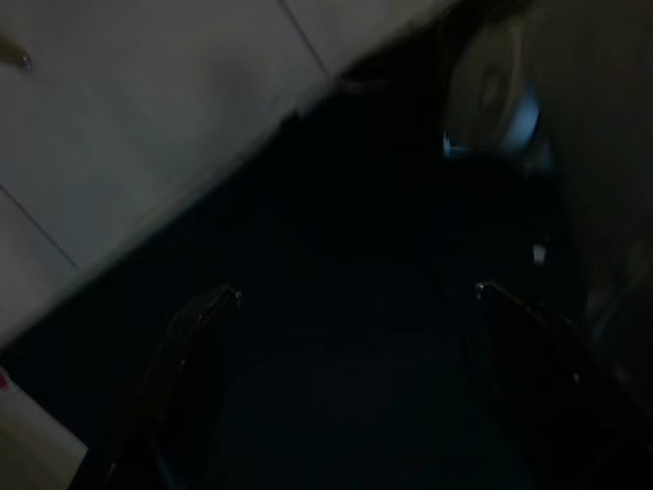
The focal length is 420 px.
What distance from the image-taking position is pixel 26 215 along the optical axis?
71.3 centimetres

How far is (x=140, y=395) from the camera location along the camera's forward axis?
2.75 inches

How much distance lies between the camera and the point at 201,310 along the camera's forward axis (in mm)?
91

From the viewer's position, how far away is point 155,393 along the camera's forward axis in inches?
2.75
